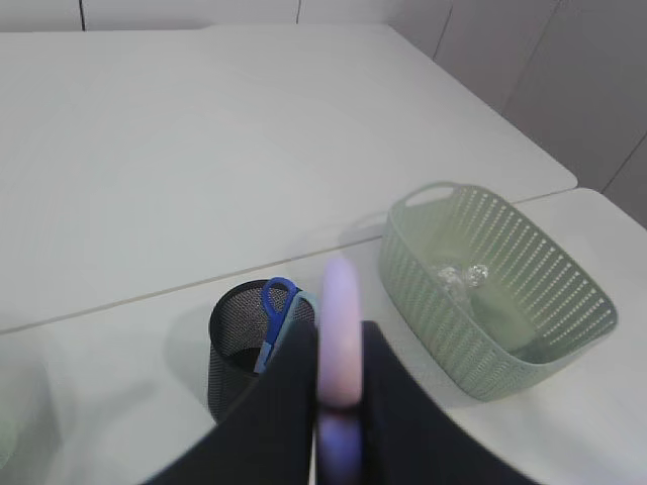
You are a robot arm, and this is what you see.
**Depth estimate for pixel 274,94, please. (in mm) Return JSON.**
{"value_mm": 791}

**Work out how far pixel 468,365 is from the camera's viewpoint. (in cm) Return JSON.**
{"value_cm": 43}

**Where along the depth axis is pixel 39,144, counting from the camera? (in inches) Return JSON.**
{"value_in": 23}

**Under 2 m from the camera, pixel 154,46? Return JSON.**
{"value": true}

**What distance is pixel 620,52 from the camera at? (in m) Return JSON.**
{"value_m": 1.19}

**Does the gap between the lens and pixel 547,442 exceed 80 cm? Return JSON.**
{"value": false}

